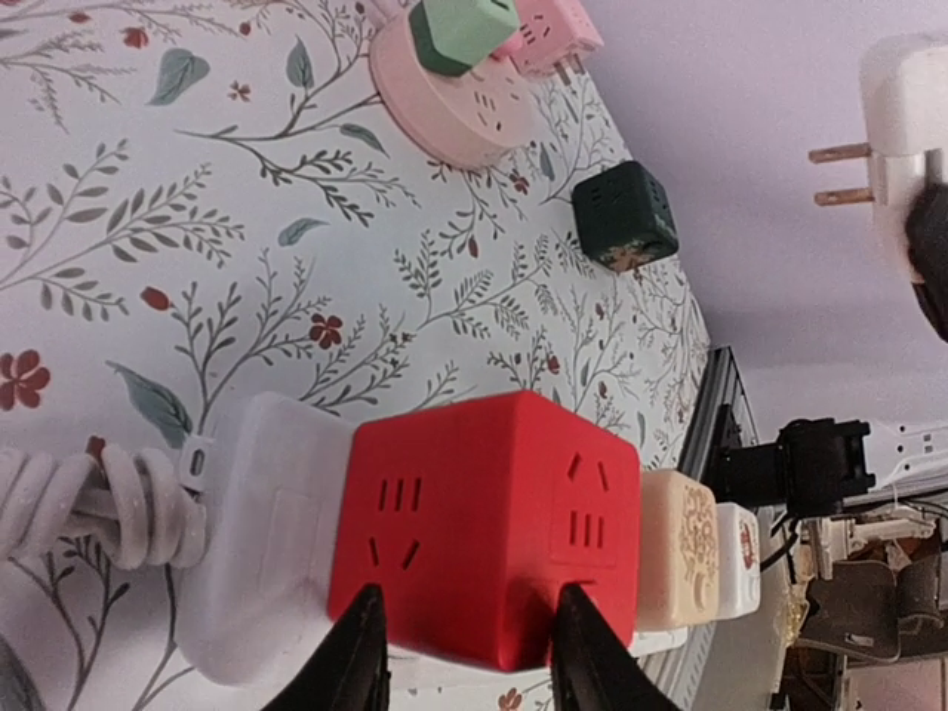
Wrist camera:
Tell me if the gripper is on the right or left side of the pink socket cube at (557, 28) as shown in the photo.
left
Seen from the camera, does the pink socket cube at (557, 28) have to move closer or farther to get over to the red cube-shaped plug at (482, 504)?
closer
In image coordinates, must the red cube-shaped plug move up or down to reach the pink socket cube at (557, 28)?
up
